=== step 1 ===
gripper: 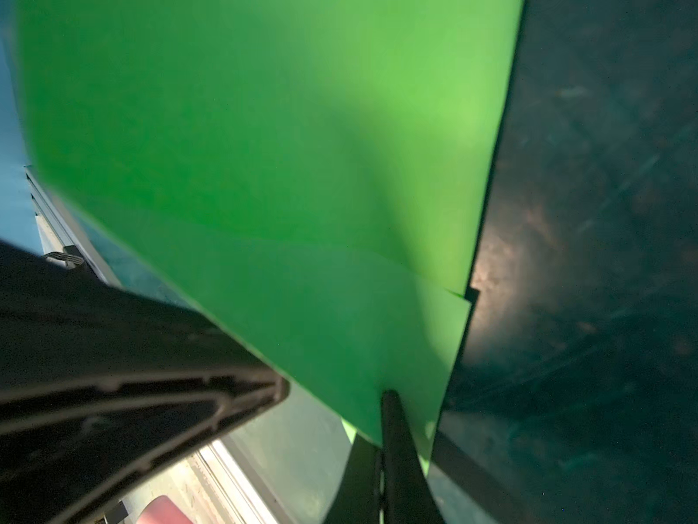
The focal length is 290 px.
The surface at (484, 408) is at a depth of 7.6 cm.
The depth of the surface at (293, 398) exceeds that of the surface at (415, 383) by 4.9 cm.
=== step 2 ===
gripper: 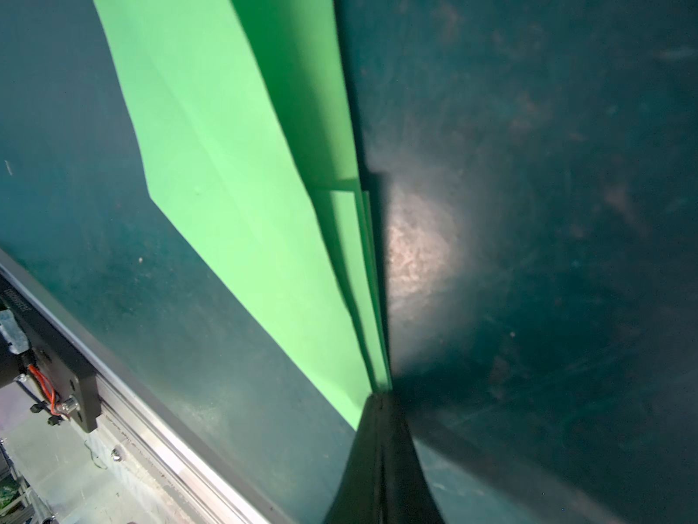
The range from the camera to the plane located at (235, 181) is 9.7 cm.
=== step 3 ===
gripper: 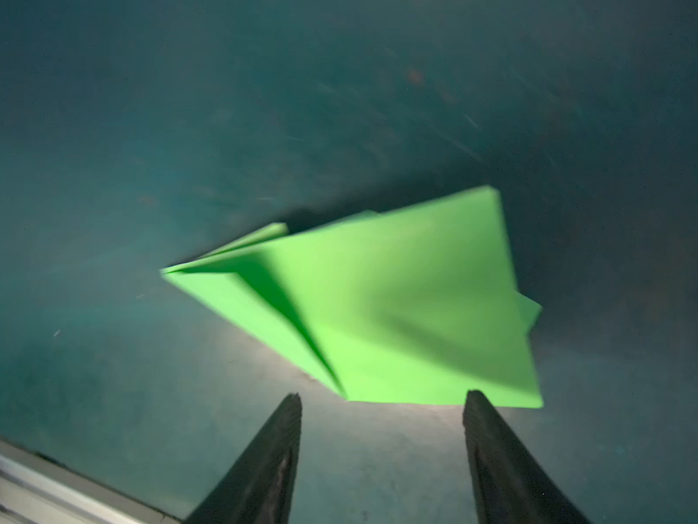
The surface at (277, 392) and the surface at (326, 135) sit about 14.1 cm from each other.
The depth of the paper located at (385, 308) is 12.7 cm.
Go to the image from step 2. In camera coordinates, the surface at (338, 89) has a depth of 6.9 cm.
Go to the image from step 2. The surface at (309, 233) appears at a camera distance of 8.8 cm.
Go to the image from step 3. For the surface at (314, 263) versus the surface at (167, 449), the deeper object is the surface at (167, 449).
